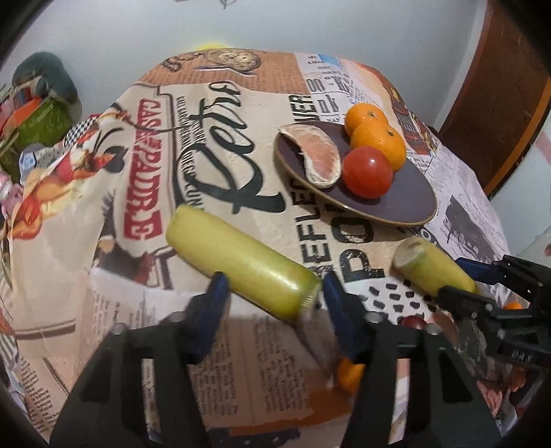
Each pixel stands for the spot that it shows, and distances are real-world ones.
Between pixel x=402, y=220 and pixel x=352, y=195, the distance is 52 millimetres.
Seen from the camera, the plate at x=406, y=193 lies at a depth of 203 millimetres.
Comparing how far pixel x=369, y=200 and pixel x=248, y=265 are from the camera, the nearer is pixel x=248, y=265.
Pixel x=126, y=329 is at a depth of 60 millimetres.
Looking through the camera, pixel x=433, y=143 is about 313 millimetres away.
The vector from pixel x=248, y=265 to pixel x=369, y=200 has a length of 129 millimetres.
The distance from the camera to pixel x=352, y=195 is 184 millimetres.
